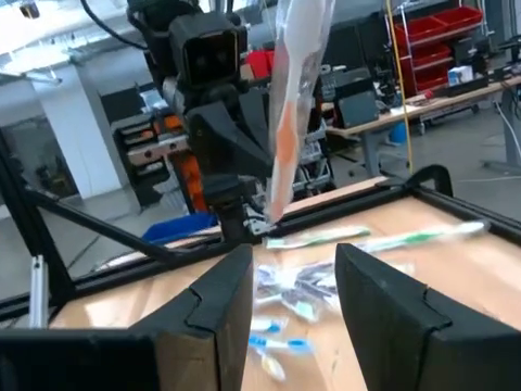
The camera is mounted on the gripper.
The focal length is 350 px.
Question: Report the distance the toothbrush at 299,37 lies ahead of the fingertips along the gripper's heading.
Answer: 3 inches

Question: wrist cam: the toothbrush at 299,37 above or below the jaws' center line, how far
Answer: up 3 inches

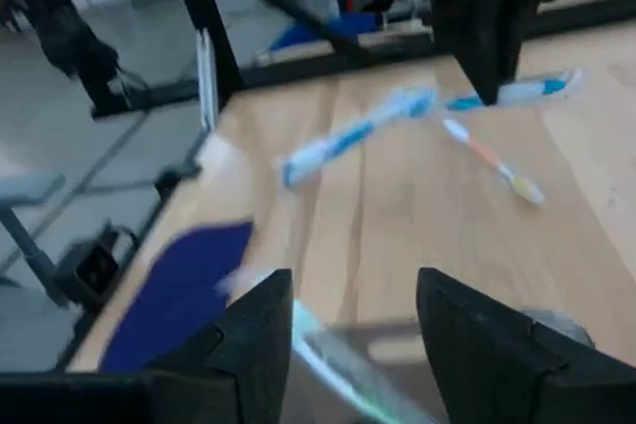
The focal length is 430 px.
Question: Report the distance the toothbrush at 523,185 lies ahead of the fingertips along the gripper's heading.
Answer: 10 inches

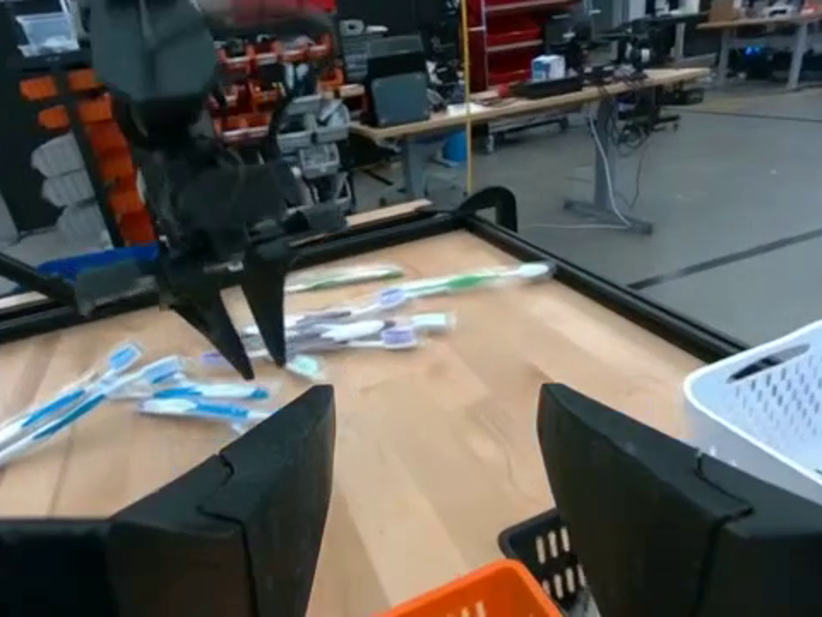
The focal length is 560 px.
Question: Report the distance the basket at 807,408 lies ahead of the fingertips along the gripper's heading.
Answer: 7 inches

